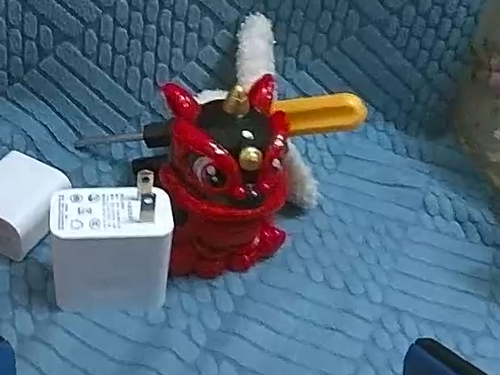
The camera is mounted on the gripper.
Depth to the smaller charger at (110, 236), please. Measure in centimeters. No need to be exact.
26
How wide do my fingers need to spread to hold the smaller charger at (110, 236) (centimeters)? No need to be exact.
5
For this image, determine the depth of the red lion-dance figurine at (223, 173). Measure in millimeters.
264
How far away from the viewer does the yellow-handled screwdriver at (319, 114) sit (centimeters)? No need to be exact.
29
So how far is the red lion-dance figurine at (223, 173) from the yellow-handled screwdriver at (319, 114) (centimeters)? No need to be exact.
6
